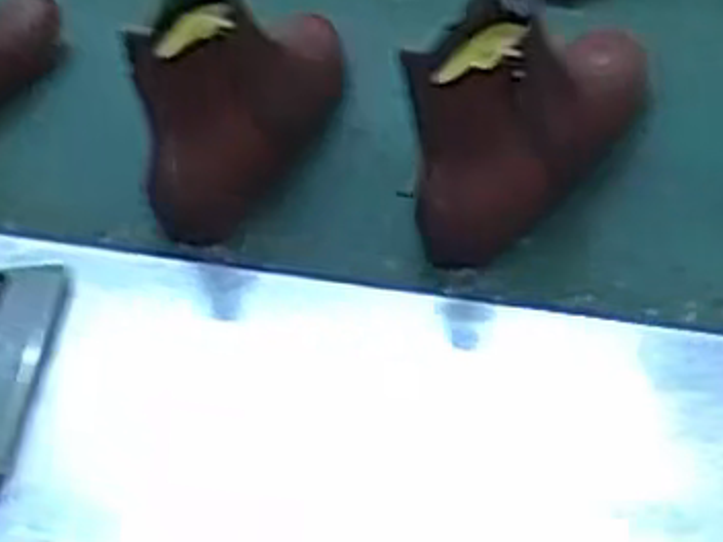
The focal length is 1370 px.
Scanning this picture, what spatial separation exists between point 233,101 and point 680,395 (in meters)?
0.353

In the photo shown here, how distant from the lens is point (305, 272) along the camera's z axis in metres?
0.812

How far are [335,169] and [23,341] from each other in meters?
0.247

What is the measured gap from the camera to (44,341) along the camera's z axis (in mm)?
792

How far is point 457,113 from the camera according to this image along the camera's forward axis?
767mm

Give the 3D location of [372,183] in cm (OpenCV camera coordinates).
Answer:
(0.9, -5.8, 92.1)

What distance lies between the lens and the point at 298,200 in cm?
92.3

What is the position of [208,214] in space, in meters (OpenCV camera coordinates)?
(-0.094, -0.036, 0.893)

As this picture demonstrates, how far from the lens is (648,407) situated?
2.253 ft

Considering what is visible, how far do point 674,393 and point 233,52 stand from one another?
0.359 m

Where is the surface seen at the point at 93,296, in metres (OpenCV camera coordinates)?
(-0.150, 0.015, 0.813)

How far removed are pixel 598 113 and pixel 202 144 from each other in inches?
9.87

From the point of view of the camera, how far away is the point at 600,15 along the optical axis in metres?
1.060

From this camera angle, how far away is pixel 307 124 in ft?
3.139

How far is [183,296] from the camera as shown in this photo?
0.813 meters

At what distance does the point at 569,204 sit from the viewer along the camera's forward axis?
85.7cm
